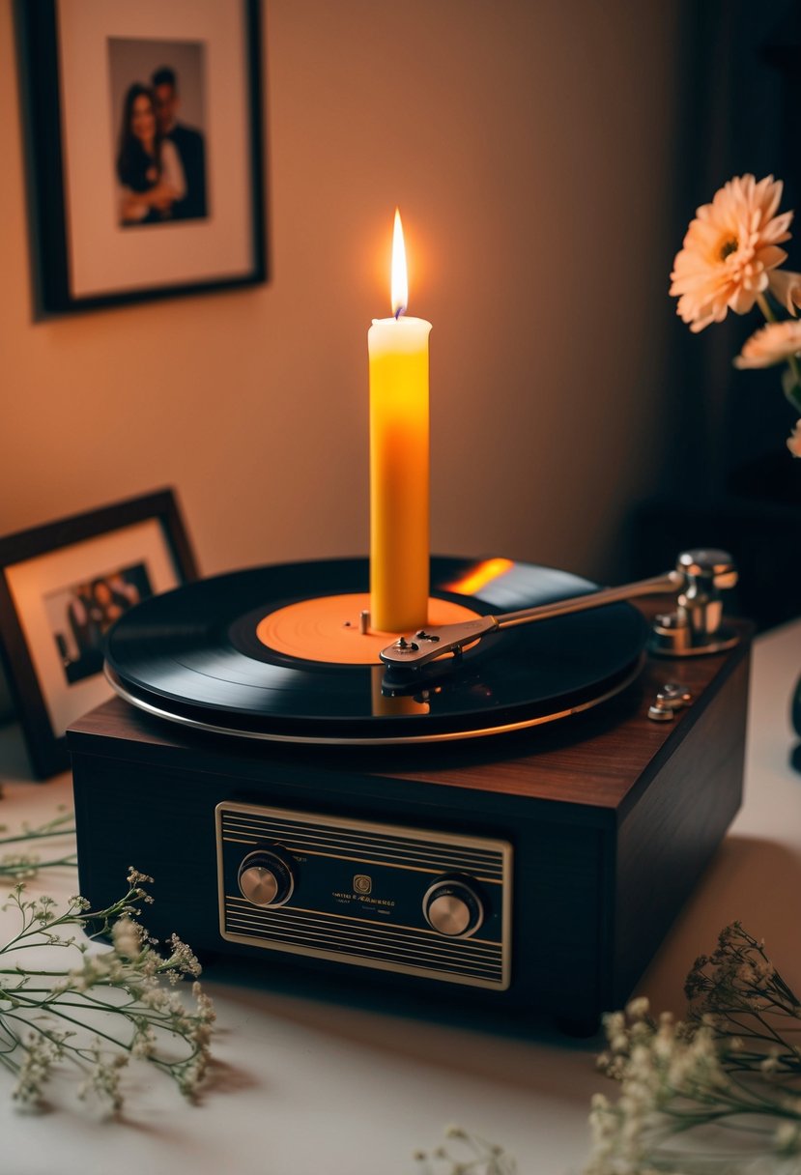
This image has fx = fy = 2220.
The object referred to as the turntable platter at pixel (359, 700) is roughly 30cm long.
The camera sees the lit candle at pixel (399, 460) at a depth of 128cm.
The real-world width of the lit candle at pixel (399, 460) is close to 3cm.
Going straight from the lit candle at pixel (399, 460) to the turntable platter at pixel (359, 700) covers 16cm.
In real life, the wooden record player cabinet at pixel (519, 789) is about 35cm long.
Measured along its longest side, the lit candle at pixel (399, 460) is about 24cm.
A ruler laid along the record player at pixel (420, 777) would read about 36cm.
